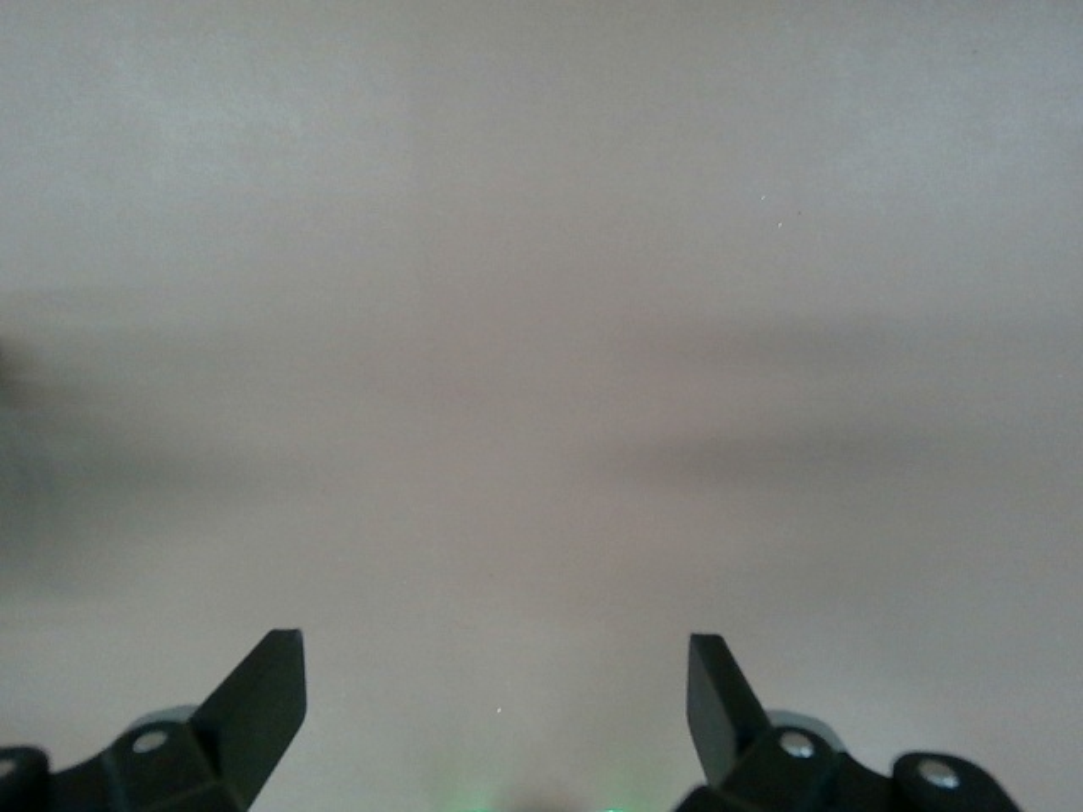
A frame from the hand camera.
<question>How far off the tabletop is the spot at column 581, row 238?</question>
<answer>0.0 inches</answer>
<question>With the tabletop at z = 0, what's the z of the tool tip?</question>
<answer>14.0 inches</answer>
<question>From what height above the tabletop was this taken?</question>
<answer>19.4 inches</answer>
